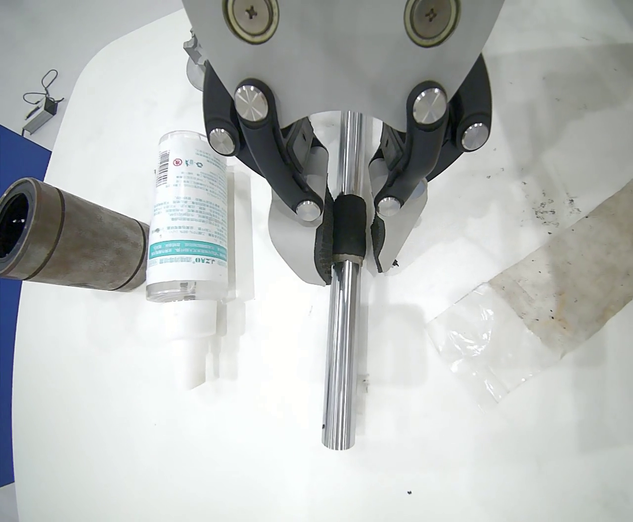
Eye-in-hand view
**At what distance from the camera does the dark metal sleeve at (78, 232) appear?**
10.9cm.

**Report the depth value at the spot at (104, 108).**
21.2cm.

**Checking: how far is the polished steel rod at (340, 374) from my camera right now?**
10.9cm.

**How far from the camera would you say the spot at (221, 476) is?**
11.9cm.

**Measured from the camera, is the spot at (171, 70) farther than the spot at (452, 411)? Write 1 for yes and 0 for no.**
1

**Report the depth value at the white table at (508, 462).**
9.6cm.

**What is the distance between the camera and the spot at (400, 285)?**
12.1cm.

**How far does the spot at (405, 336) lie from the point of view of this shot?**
11.6cm.

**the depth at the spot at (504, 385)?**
10.3cm.

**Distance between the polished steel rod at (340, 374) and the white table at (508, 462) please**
8.2cm.

